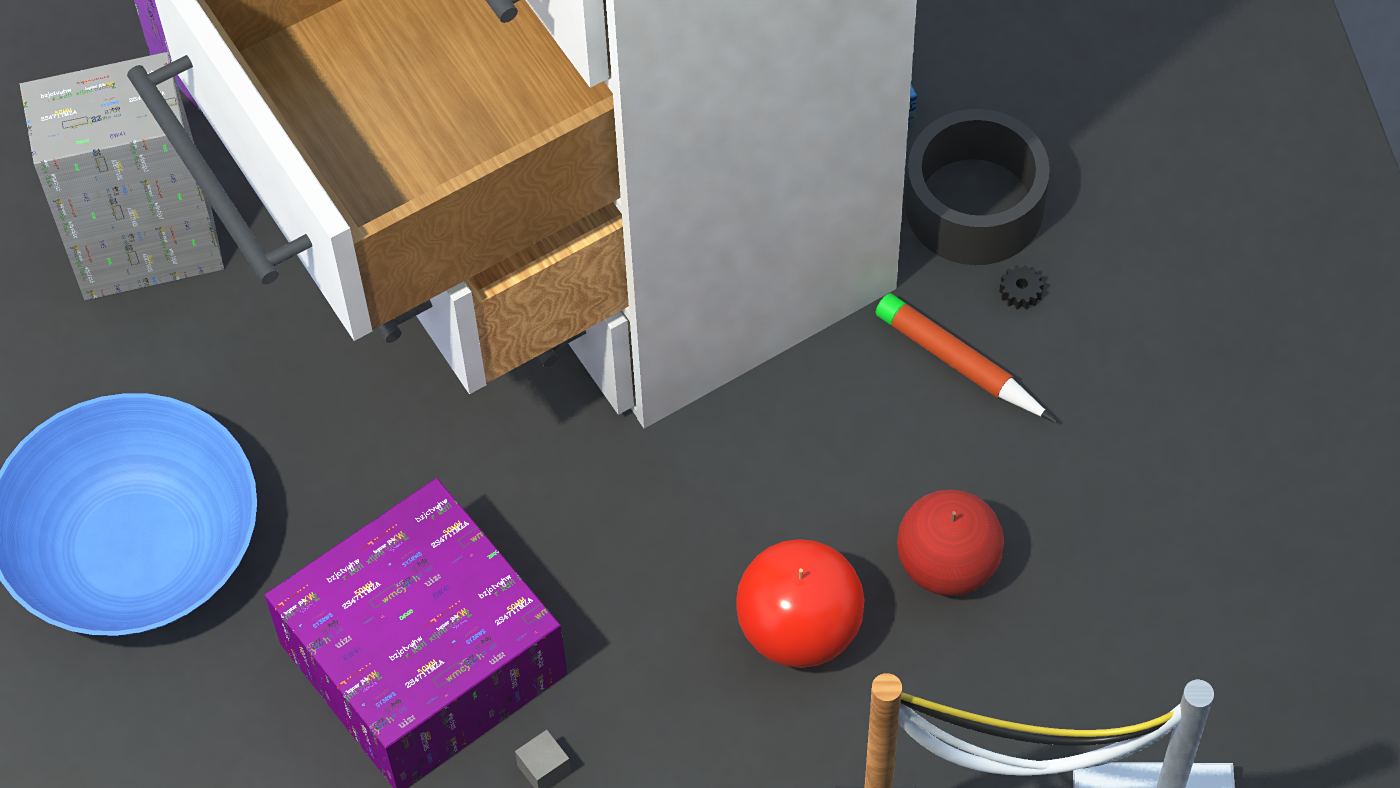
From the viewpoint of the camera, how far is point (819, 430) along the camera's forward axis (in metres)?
2.047

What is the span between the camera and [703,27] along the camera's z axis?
5.607 feet

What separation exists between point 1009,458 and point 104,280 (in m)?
0.612

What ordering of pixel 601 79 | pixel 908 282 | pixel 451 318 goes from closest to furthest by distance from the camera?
pixel 601 79
pixel 451 318
pixel 908 282

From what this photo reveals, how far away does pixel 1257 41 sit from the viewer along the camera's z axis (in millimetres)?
2191

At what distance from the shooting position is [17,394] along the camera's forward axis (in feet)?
6.795

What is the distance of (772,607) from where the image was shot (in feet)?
6.272

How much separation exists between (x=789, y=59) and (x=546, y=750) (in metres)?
0.452

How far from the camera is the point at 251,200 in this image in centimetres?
214.2

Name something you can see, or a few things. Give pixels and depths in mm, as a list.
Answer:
- gear (1025,281): 2090 mm

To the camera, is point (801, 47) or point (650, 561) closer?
point (801, 47)

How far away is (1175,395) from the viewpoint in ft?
6.741

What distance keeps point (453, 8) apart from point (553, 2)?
0.211 m

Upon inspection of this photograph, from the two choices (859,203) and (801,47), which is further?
(859,203)

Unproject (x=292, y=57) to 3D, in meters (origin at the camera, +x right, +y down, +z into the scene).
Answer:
(-0.245, -0.202, 1.881)

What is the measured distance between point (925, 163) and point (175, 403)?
20.66 inches

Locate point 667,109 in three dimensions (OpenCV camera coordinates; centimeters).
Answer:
(-1.8, -15.9, 175.5)

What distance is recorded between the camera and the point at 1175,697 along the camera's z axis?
1950 mm
